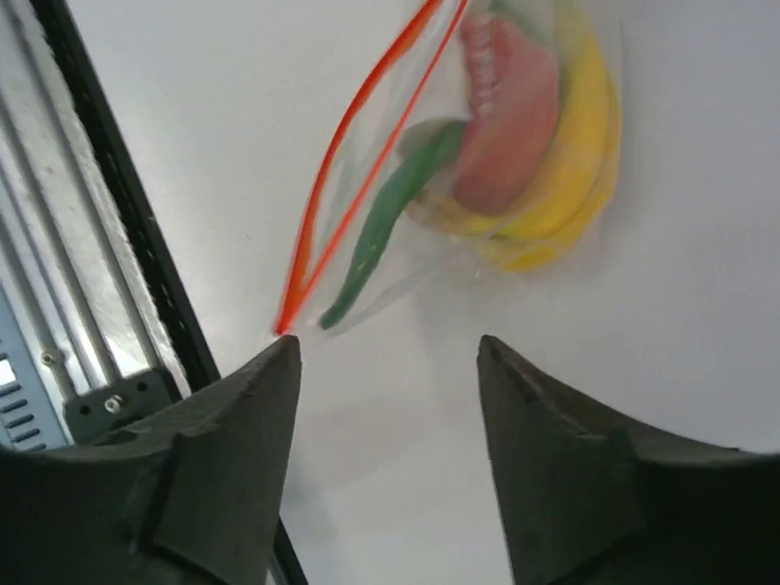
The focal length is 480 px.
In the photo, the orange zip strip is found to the left of the gripper.
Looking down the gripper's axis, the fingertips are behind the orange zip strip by 5.2 in.
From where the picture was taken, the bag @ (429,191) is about 13.0 in away.
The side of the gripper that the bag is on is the right.
